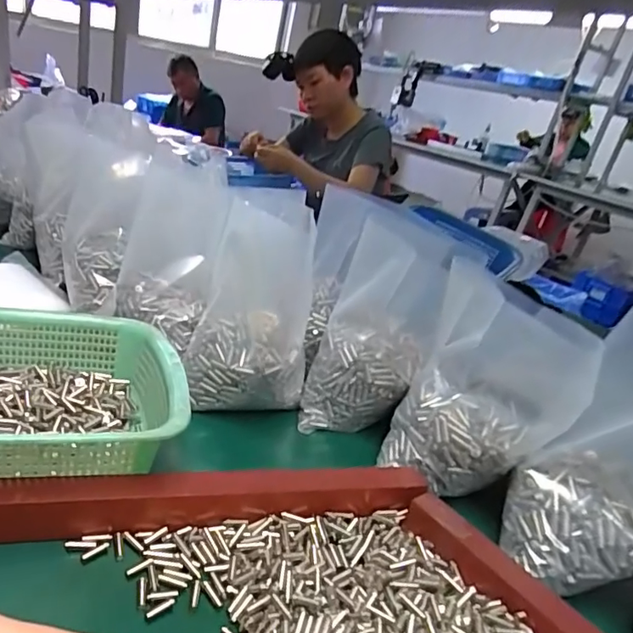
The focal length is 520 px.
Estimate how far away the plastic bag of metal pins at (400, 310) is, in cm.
58.1
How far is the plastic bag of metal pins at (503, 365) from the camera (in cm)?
48.4
